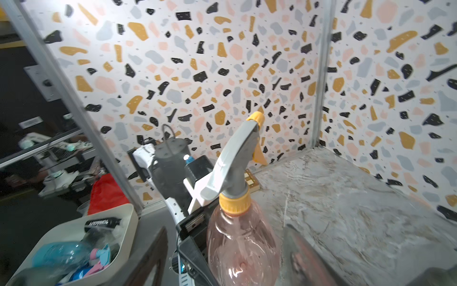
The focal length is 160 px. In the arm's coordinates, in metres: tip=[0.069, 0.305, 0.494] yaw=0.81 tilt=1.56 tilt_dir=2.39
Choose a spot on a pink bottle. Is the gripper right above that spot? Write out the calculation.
Pink bottle: at (241, 248)
Going straight down, the gripper lands: below the picture
Gap right in the picture ≈ 0.003 m
Gap up in the picture ≈ 0.028 m
Picture right, in the arm's axes = (cos(yaw), sin(yaw)) = (cos(0.81), sin(0.81)) = (0.689, 0.724)
Picture up, in the arm's axes = (-sin(yaw), cos(yaw)) = (-0.724, 0.689)
Move = gap right × picture right + gap up × picture up = 0.003 × (0.689, 0.724) + 0.028 × (-0.724, 0.689) = (-0.018, 0.021) m
Goal = tip + move = (0.069, 0.305) + (-0.018, 0.021) = (0.051, 0.326) m
Distance to move = √((-0.018)² + 0.021²) = 0.028 m
Lined up (within 0.02 m)? 0.028 ≥ 0.02, so no
